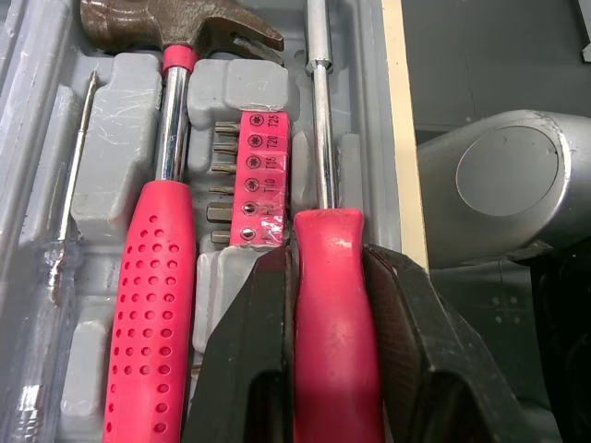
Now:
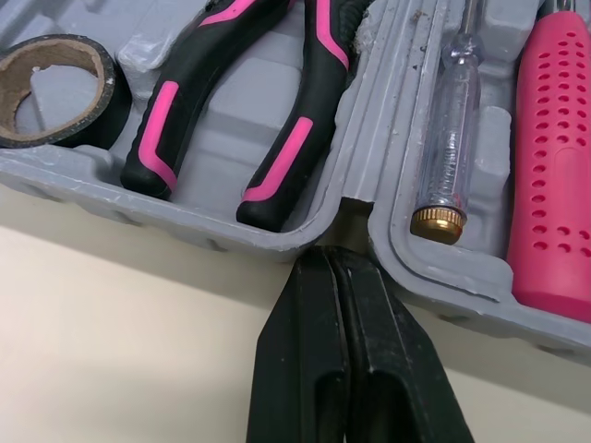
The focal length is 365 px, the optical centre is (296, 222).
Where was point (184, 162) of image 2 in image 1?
out of view
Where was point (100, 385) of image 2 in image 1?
out of view
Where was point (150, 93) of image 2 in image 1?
out of view
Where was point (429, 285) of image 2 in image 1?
out of view
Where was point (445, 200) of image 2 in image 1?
out of view
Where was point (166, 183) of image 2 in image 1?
out of view
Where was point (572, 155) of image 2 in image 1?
[135, 390]
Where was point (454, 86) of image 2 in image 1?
[33, 316]
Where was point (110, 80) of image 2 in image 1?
out of view
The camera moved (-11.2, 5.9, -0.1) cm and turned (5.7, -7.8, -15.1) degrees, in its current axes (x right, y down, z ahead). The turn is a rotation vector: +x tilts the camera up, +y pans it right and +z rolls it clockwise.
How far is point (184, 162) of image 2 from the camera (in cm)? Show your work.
Match in image 1: out of view, so can't triangulate
Depth by eye ~ 10.7 cm
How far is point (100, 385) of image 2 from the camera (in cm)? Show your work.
Match in image 1: out of view, so can't triangulate
Depth by eye ~ 8.8 cm
